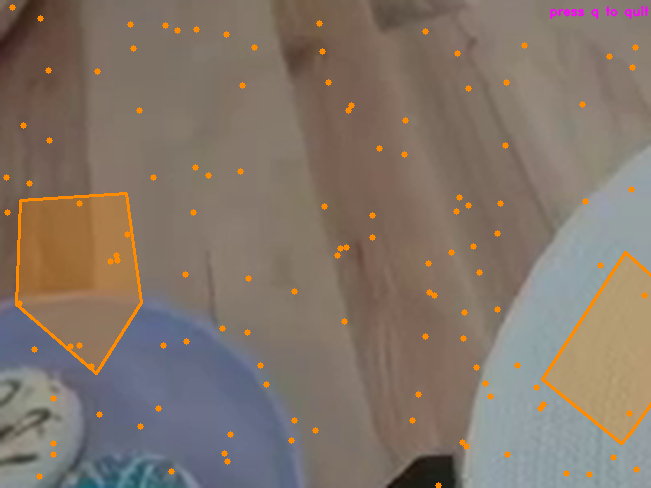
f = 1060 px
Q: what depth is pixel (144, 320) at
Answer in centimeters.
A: Depth: 35.6 cm.
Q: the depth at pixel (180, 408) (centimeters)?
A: Depth: 34.0 cm.
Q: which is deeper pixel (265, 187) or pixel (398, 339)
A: Pixel (265, 187) is deeper.
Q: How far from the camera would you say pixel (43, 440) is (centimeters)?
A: 33.7 cm or so.
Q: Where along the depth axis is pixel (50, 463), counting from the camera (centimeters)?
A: I'd say 33.5 cm.
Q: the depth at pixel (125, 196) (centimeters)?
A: Maybe 43.7 cm.
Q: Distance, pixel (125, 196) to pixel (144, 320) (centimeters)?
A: About 9.4 cm.
